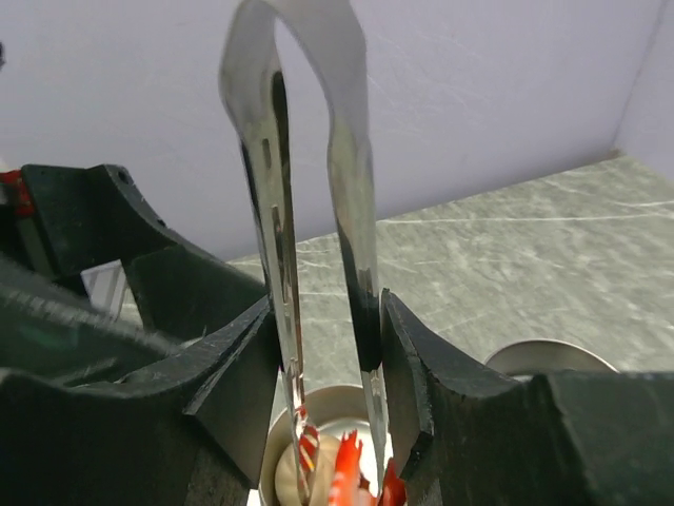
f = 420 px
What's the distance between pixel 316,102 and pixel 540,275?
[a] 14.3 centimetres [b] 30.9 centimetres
[b]
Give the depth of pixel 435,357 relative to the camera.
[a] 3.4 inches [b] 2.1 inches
[a]
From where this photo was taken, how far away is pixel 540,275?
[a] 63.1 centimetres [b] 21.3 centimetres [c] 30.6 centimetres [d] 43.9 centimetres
[d]
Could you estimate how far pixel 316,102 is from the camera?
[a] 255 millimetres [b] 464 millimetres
[b]
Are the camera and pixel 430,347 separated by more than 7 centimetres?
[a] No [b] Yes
[b]
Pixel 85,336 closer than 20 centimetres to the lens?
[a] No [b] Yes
[b]
